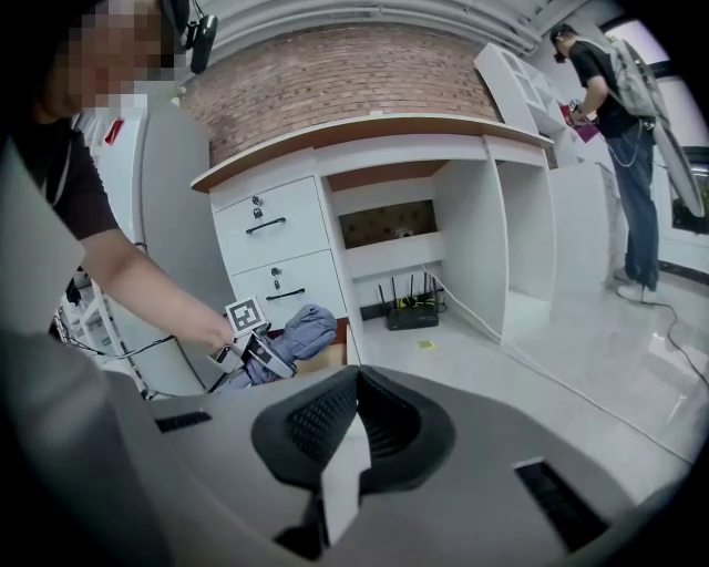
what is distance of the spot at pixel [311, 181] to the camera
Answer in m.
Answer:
approx. 0.359 m
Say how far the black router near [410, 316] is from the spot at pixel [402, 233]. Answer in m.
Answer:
approx. 0.462 m
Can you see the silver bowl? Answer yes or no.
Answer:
no
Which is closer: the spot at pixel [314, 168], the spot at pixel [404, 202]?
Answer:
the spot at pixel [314, 168]
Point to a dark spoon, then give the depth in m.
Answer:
This photo doesn't show any dark spoon.
